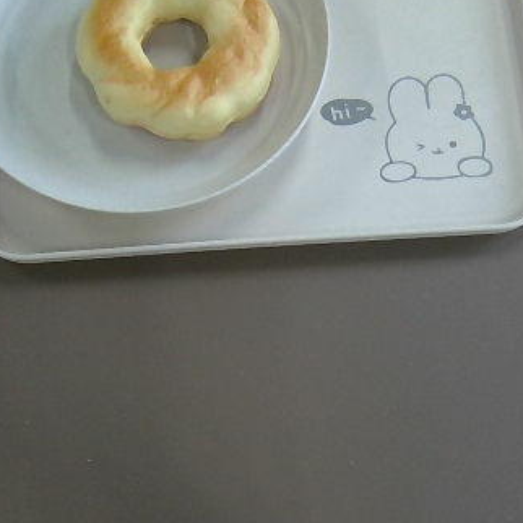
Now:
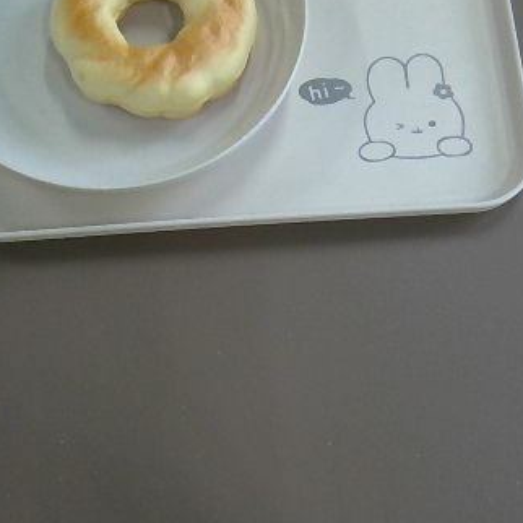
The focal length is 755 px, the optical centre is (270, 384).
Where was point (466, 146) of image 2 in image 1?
[487, 167]
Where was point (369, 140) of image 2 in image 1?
[390, 161]
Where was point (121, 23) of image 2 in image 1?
[145, 45]
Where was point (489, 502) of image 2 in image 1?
[510, 522]
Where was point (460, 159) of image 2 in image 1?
[480, 180]
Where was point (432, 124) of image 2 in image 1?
[453, 144]
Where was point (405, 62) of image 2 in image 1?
[426, 82]
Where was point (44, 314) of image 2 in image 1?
[71, 334]
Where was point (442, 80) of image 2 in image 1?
[463, 100]
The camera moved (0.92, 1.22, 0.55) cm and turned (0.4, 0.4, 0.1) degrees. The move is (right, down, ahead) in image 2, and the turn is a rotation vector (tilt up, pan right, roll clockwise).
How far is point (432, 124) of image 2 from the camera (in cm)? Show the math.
Match in image 1: (453, 144)
Lens distortion: small
Corrected for the turn = (453, 144) rotated by (-0.4, -0.4, -0.1) degrees = (447, 150)
Shift in y = 150 - 124 = 26 px
Pixels from centre = 150 - 384 = -234 px
Depth = (focal length × move down - pixels from centre × move ahead) / shift = (755 × 1.22 - (-234) × 0.55) / 26 = (921.1 - (-128.7)) / 26 = 1049.8 / 26 = 40.4 cm
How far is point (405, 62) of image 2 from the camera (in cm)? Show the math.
Match in image 1: (426, 82)
Lens distortion: small
Corrected for the turn = (426, 82) rotated by (-0.4, -0.4, -0.1) degrees = (420, 88)
Shift in y = 88 - 62 = 26 px
Pixels from centre = 88 - 384 = -296 px
Depth = (focal length × move down - pixels from centre × move ahead) / shift = (755 × 1.22 - (-296) × 0.55) / 26 = (921.1 - (-162.8)) / 26 = 1083.9 / 26 = 41.7 cm
